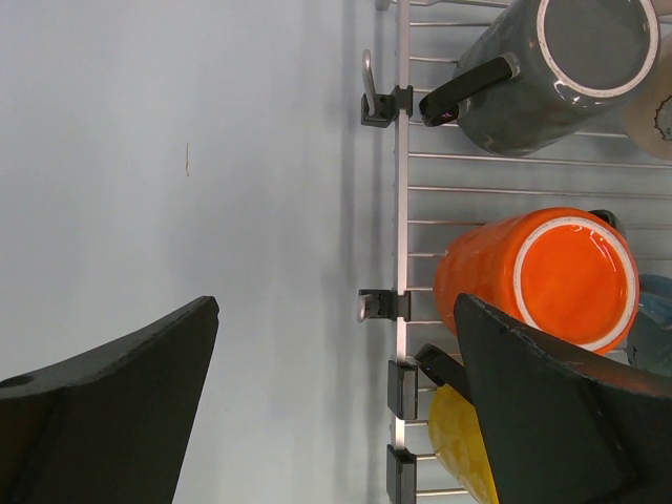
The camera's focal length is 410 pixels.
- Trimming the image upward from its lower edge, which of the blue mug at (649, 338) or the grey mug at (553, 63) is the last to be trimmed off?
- The grey mug
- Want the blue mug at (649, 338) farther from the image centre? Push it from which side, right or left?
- Left
